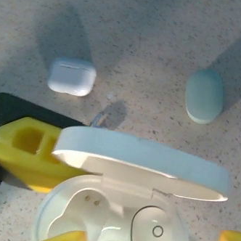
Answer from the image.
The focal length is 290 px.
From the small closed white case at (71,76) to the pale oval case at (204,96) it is 0.16 metres.
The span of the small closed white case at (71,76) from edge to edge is 0.06 metres.
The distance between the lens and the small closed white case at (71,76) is 0.34 metres.
